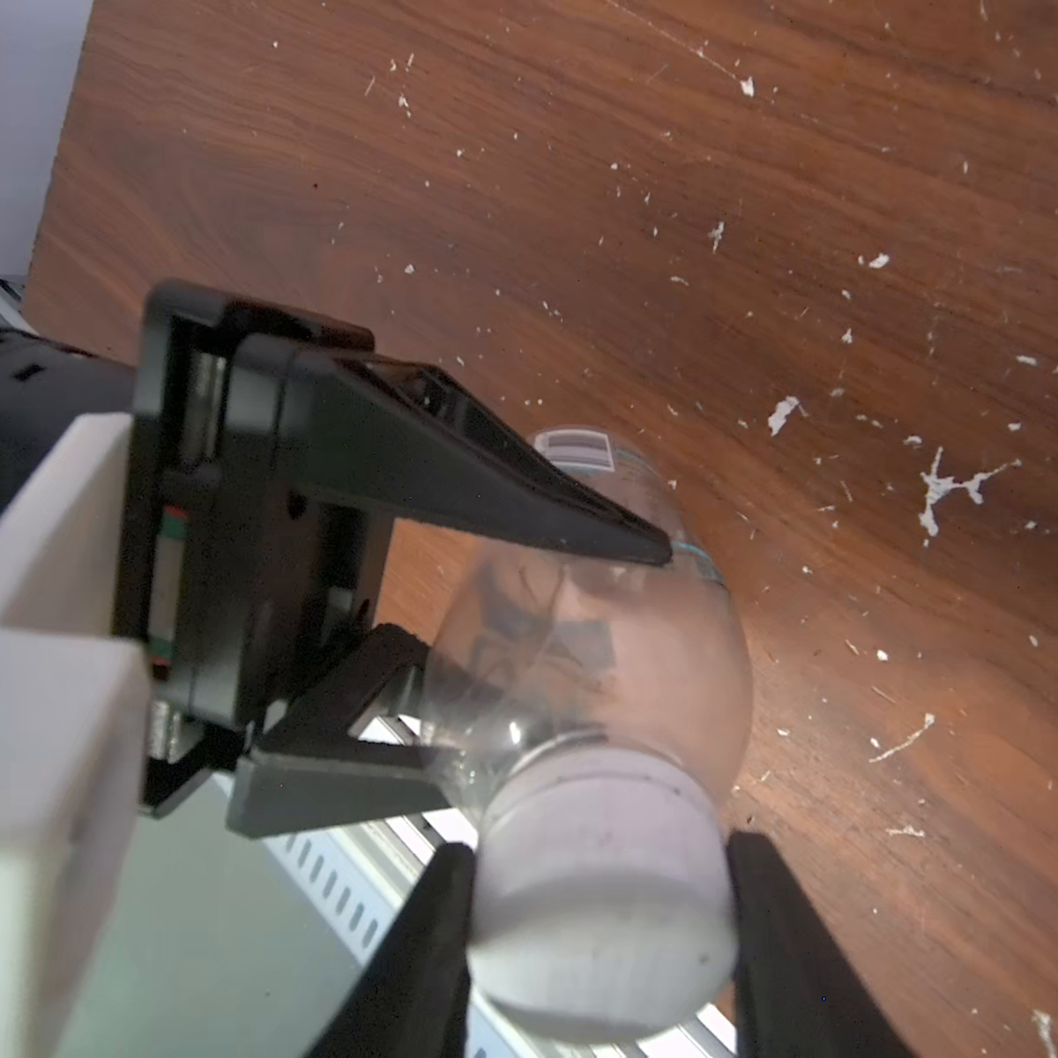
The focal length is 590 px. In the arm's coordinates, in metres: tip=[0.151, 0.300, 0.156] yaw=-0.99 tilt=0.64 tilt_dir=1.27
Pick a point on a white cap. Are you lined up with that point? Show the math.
White cap: at (602, 901)
Going straight down, the gripper lands at: (579, 871)
Offset right in the picture: about 0.010 m
Offset up in the picture: about 0.006 m (measured in the arm's xy plane; from this camera angle, the point appears below the landing spot)
Picture right, in the arm's axes = (cos(yaw), sin(yaw)) = (cos(-0.99), sin(-0.99)) = (0.549, -0.836)
Picture up, in the arm's axes = (-sin(yaw), cos(yaw)) = (0.836, 0.549)
Move = offset right * picture right + offset up * picture up = 0.010 * (0.549, -0.836) + 0.006 * (0.836, 0.549) = (0.011, -0.005) m
New position = tip + move = (0.151, 0.300) + (0.011, -0.005) = (0.162, 0.295) m
Distance to move = sqrt(0.011^2 + (-0.005)^2) = 0.012 m
Lined up (within 0.02 m)? 0.012 < 0.02, so yes
